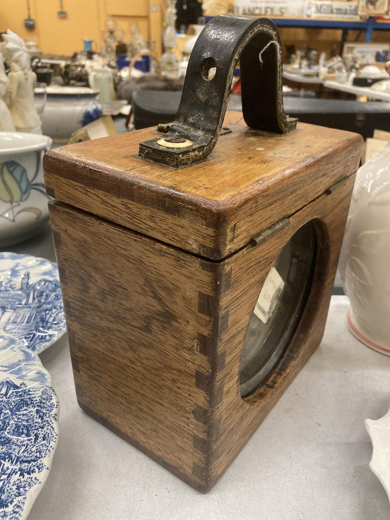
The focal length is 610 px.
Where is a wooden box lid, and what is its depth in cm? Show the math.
Pixel: (202, 187)
Opposite edges: (49, 192), (356, 169)
Size in the image = sqrt((356 - 49)^2 + (192 - 169)^2) = 308 px
True size: about 18.7 cm
Distance from the camera = focal length * true size / size in the image = 610 * 18.7 / 308 = 37.0 cm
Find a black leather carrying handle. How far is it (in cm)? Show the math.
Pixel: (218, 89)
Opposite edges: (168, 164), (274, 24)
Size in the image = sqrt((274 - 168)^2 + (164 - 24)^2) = 176 px
True size: about 11.3 cm
Distance from the camera = focal length * true size / size in the image = 610 * 11.3 / 176 = 39.2 cm
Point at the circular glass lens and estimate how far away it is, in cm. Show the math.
Pixel: (279, 309)
Opposite edges: (243, 396), (311, 222)
Size in the image = sqrt((311 - 243)^2 + (396 - 222)^2) = 187 px
True size: about 15.2 cm
Distance from the camera = focal length * true size / size in the image = 610 * 15.2 / 187 = 49.6 cm
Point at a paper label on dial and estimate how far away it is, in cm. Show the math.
Pixel: (269, 295)
Opposite edges: (261, 319), (277, 271)
Size in the image = sqrt((277 - 261)^2 + (319 - 271)^2) = 51 px
True size: about 3.9 cm
Distance from the camera = focal length * true size / size in the image = 610 * 3.9 / 51 = 46.6 cm
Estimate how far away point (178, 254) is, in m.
0.35
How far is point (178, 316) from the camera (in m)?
0.36
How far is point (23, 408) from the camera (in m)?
0.41
